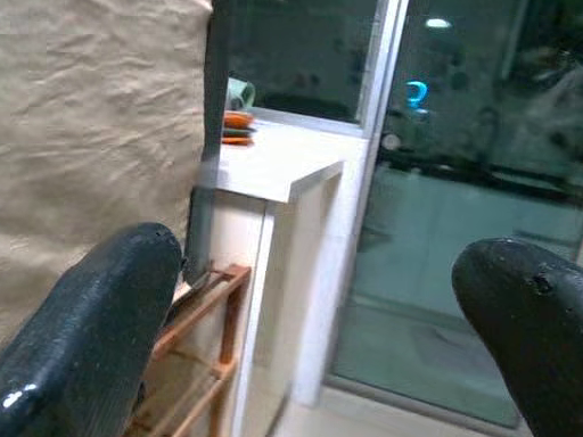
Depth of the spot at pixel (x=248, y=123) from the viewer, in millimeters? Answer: 1024
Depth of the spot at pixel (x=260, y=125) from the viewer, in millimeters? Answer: 1122
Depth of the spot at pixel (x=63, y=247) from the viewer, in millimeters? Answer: 330
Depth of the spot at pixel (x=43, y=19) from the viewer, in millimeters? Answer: 275
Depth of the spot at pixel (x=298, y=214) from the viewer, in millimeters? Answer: 871
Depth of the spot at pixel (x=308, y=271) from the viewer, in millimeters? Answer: 1087
